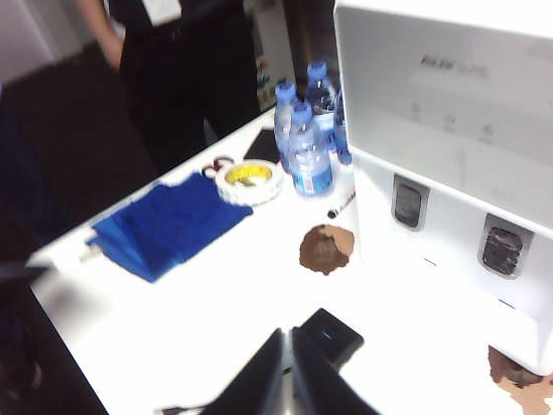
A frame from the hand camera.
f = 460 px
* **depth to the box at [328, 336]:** 53.9 cm
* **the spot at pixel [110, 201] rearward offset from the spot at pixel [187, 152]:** 75.5 cm
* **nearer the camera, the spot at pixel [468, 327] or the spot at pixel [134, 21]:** the spot at pixel [468, 327]
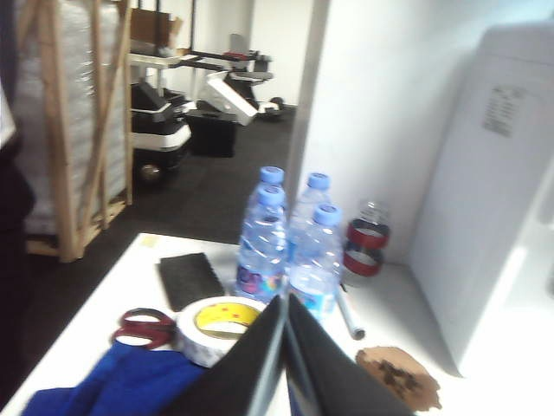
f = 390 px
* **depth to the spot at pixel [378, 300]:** 59.6 cm
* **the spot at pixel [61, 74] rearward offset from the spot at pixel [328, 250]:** 103.4 cm
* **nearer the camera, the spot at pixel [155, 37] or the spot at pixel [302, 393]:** the spot at pixel [302, 393]
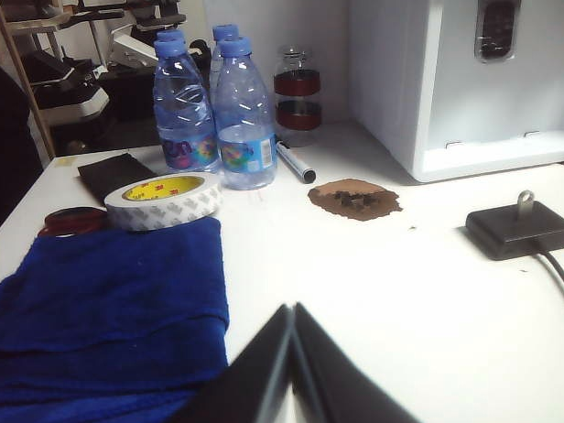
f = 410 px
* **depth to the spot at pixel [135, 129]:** 289.8 cm
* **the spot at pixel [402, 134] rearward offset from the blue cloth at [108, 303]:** 15.2 cm
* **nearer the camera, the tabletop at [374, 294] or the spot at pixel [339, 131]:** the tabletop at [374, 294]
